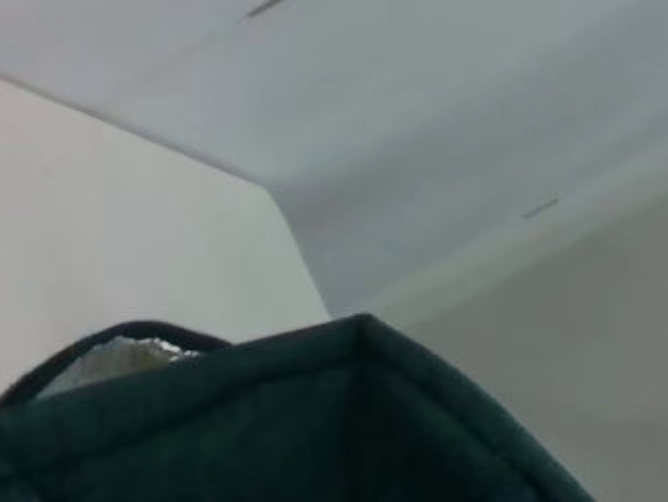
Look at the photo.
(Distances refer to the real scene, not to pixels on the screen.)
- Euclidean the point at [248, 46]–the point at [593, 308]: 97 cm
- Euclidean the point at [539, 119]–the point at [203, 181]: 34 cm
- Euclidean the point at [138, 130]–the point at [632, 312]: 96 cm
